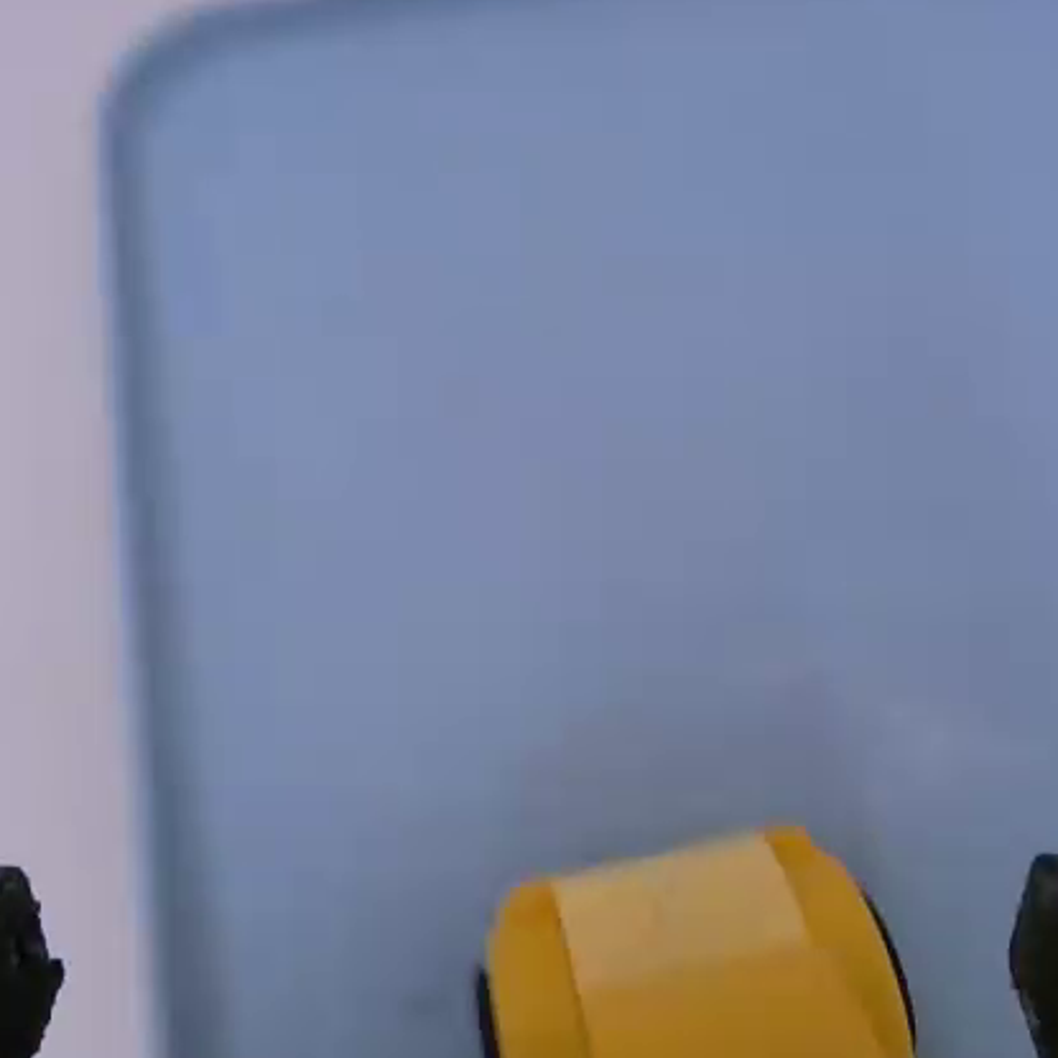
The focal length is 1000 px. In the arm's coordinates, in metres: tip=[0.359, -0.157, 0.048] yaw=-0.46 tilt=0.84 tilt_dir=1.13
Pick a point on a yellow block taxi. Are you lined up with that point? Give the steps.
Yellow block taxi: pixel (727, 1013)
Where the gripper would land, going straight down: (540, 931)
Offset right in the image ≈ 0.024 m
Offset up in the image ≈ -0.009 m
Image right, in the arm's axes = (cos(yaw), sin(yaw)) = (cos(-0.46), sin(-0.46)) = (0.896, -0.444)
Image up, in the arm's axes = (-sin(yaw), cos(yaw)) = (0.444, 0.896)
Move = offset right * image right + offset up * image up = 0.024 * (0.896, -0.444) + (-0.009) * (0.444, 0.896) = (0.018, -0.019) m
New position = tip + move = (0.359, -0.157) + (0.018, -0.019) = (0.377, -0.176) m
Distance to move = sqrt(0.018^2 + (-0.019)^2) = 0.026 m
Lined up (within 0.02 m)? 0.026 >= 0.02, so no
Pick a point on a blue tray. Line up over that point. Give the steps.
Blue tray: pixel (444, 414)
Where the gripper would land, going straight down: (540, 931)
Offset right in the image ≈ -0.019 m
Offset up in the image ≈ 0.101 m
Image right, in the arm's axes = (cos(yaw), sin(yaw)) = (cos(-0.46), sin(-0.46)) = (0.896, -0.444)
Image up, in the arm's axes = (-sin(yaw), cos(yaw)) = (0.444, 0.896)
Move = offset right * image right + offset up * image up = -0.019 * (0.896, -0.444) + 0.101 * (0.444, 0.896) = (0.028, 0.099) m
New position = tip + move = (0.359, -0.157) + (0.028, 0.099) = (0.387, -0.058) m
Distance to move = sqrt(0.028^2 + 0.099^2) = 0.103 m
Lined up before moving (within 0.02 m)? 0.103 >= 0.02, so no
